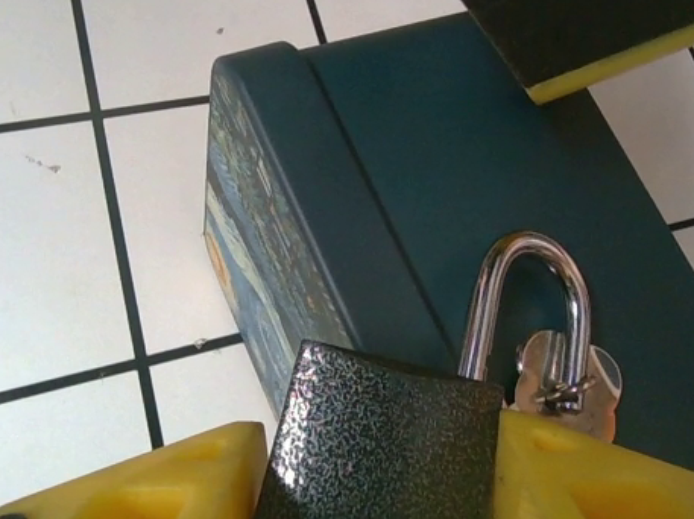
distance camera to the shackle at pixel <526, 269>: 0.114 m
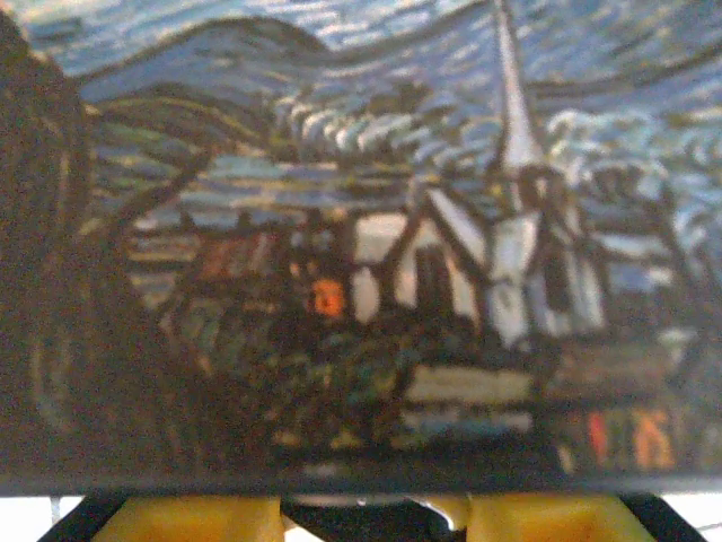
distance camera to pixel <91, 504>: 0.060 m
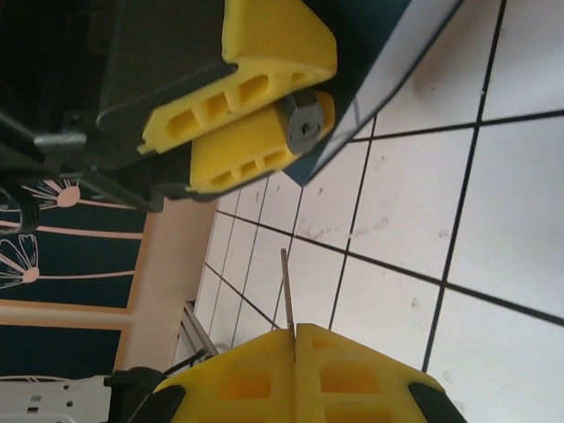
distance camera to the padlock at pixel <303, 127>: 0.126 m
